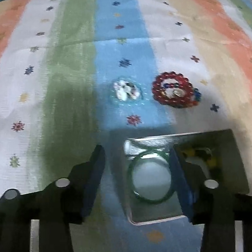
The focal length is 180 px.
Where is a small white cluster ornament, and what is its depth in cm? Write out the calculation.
Pixel: (126, 90)
Edge pixels: (114, 91), (138, 88)
Apparent size = √((138 − 114)² + (91 − 88)²) = 24 px
Real size ≈ 4.0 cm
Depth = focal length × real size / apparent size = 180 × 4.0 / 24 = 30.0 cm
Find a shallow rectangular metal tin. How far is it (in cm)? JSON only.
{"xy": [234, 148], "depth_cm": 19.8}
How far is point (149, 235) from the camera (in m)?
0.177
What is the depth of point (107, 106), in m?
0.277
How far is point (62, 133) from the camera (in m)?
0.242
